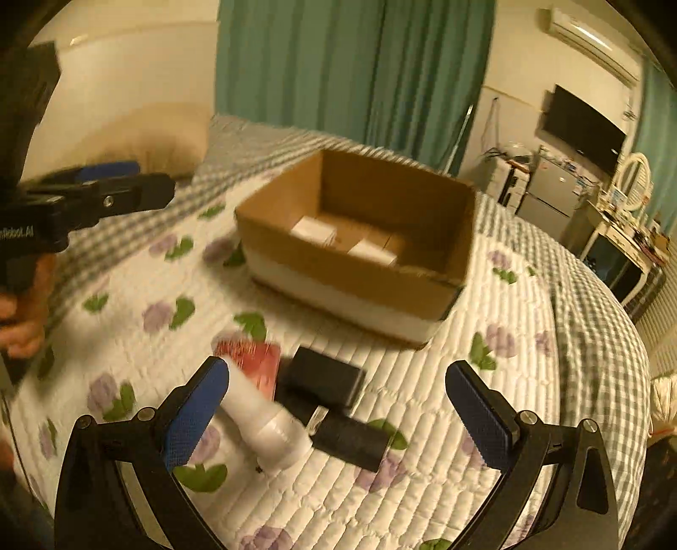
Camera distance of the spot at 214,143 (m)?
Around 0.49 meters.
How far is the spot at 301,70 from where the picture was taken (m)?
Around 1.10 meters.
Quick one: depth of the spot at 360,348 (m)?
Around 0.27 meters.
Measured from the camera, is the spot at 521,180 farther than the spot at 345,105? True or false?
False.
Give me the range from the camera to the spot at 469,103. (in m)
Around 1.55 meters.
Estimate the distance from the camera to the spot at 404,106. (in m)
Around 1.83 meters.
